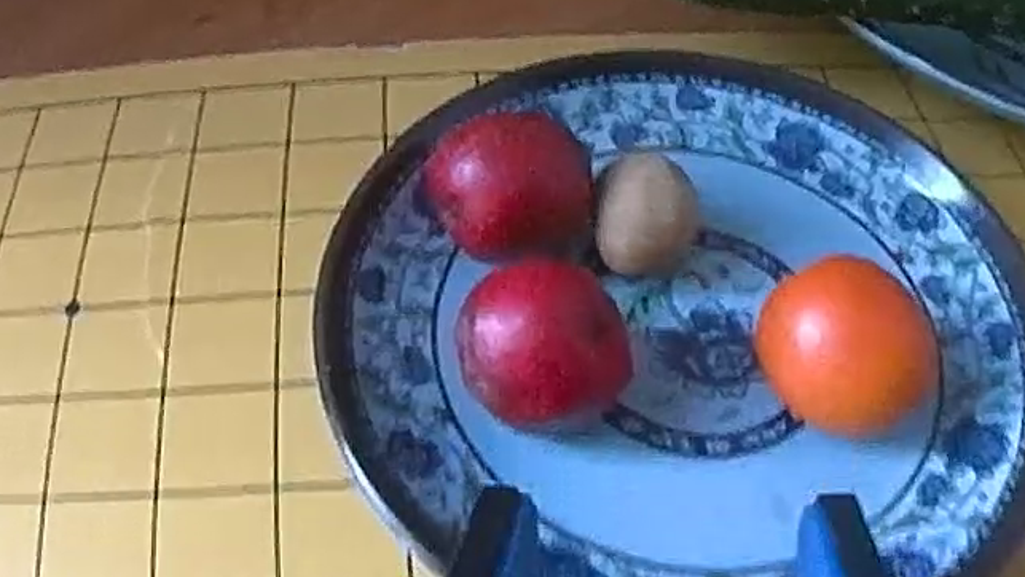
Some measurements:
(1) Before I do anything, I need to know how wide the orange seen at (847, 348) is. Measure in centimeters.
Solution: 3.0 centimeters
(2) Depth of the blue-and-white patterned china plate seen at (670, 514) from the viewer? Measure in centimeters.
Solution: 17.1 centimeters
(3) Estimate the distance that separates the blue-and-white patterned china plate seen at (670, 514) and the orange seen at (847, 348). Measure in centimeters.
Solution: 4.3 centimeters
